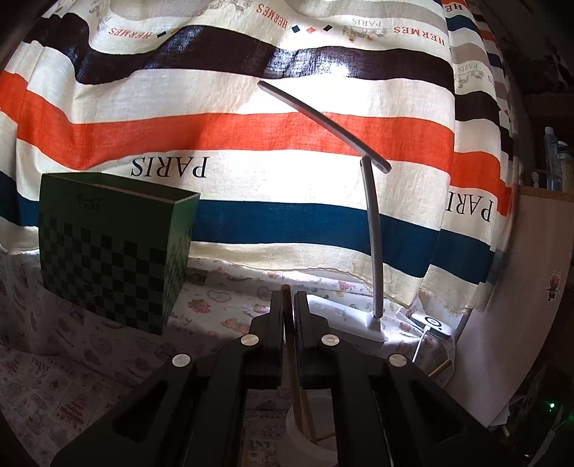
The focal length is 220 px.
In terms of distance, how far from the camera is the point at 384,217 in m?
0.282

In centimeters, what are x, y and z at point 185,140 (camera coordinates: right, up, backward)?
(-14.9, 14.8, -28.0)

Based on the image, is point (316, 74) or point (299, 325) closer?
point (299, 325)

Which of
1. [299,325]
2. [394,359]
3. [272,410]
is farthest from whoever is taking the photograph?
[272,410]

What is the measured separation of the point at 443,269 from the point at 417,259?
0.113m

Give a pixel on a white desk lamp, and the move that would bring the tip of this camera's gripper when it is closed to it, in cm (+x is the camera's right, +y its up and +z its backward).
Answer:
[375, 248], offset (11.8, 2.4, -14.1)

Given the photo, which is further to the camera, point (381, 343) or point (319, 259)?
point (319, 259)

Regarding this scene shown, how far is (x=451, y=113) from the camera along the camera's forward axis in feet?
0.677

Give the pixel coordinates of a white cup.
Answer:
(297, 435)

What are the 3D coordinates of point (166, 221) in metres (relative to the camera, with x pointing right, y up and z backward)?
(-0.094, 0.014, -0.156)

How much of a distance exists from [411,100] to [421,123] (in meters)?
0.038

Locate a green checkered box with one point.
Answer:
(111, 262)

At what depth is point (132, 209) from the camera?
0.146 m

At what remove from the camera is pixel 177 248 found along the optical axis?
0.202m

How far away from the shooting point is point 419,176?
23.4 cm

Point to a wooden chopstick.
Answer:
(288, 323)

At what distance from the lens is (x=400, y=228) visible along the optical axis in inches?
10.26

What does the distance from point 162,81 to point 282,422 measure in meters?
0.483

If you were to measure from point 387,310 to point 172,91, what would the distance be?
19.90 inches

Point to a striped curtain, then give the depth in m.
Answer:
(250, 136), 0.303 m

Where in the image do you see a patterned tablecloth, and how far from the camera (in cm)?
(222,305), 27.7 cm

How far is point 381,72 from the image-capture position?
23.8cm

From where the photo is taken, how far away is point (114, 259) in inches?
5.95
